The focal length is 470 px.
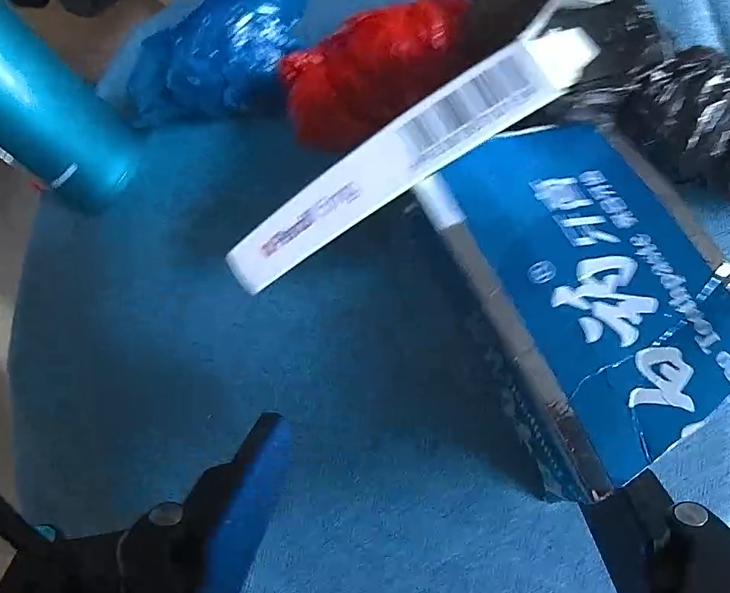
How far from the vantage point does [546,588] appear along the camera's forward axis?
0.345ft

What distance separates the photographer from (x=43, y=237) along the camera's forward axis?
27.4cm

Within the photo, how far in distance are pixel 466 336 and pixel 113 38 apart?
153.6 centimetres

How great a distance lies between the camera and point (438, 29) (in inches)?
5.44

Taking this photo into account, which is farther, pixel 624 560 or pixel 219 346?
pixel 219 346

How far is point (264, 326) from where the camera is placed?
0.563 ft

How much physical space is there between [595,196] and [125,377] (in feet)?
0.64

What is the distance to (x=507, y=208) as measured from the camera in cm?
10.0

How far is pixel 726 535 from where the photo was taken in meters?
0.06

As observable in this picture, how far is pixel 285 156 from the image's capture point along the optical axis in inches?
7.95

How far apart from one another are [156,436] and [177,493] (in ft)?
0.09

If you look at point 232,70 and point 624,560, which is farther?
point 232,70

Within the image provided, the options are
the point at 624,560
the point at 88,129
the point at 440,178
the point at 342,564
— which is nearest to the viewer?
the point at 624,560

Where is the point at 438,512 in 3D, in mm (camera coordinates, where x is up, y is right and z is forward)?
(-63, 20, 125)

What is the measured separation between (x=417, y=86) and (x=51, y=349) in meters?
0.23

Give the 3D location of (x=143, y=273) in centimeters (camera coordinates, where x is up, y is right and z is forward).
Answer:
(1.1, -10.7, 21.1)

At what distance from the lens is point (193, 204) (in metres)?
0.21

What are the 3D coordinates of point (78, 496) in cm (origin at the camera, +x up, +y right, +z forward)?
(-9.4, -13.9, 18.0)

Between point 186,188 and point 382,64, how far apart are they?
12.4 centimetres

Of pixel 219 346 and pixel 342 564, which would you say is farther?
pixel 219 346

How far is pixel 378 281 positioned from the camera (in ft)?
0.53

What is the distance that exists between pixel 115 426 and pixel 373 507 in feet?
0.41

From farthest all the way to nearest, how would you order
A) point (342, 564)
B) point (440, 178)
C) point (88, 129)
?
point (88, 129) > point (342, 564) > point (440, 178)
